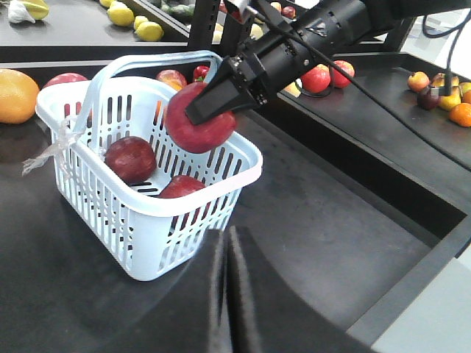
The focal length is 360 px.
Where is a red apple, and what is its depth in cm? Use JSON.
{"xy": [196, 139], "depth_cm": 40.9}
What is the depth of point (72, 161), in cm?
44.0
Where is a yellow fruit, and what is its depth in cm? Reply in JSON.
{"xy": [18, 88], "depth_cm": 61.4}
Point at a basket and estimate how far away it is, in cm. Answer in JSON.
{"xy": [151, 233], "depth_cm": 38.7}
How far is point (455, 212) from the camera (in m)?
0.641
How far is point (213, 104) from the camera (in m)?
0.374
